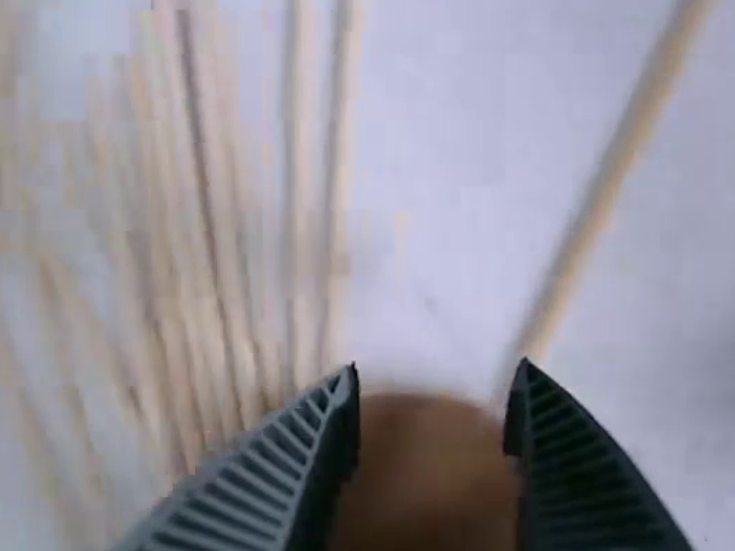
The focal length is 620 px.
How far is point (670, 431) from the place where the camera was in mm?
187

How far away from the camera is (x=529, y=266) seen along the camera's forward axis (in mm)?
177

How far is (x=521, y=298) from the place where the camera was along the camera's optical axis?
17.9 cm

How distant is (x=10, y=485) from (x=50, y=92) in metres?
0.134

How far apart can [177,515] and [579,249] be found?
0.127 metres

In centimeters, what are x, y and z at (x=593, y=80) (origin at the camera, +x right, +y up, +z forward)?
(6.0, 5.2, 16.5)

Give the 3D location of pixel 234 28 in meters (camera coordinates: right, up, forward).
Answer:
(-0.036, 0.068, 0.175)

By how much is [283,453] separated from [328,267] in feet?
0.289

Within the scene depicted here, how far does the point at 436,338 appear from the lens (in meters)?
0.187

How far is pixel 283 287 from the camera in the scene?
189mm

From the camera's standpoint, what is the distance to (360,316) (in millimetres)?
188

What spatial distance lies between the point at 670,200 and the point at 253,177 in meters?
0.117

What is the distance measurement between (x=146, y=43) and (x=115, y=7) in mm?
13

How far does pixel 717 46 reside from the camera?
0.528ft

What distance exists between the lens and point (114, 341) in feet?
0.667

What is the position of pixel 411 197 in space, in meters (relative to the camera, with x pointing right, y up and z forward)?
(0.013, 0.022, 0.177)

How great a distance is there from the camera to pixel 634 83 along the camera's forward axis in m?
0.163

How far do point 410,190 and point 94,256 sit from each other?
99 millimetres
